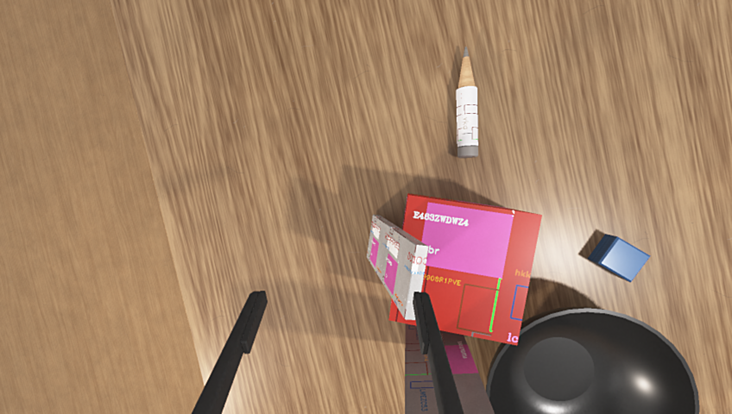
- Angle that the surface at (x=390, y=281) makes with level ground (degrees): 74
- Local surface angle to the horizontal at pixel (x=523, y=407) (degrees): 36
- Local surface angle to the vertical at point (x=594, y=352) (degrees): 81
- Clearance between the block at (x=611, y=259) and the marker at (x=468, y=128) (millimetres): 141
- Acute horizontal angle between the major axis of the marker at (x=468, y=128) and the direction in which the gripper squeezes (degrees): 88
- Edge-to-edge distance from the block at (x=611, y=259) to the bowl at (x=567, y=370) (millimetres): 36
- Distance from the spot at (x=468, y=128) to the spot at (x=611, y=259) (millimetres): 173
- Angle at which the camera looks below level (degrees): 82
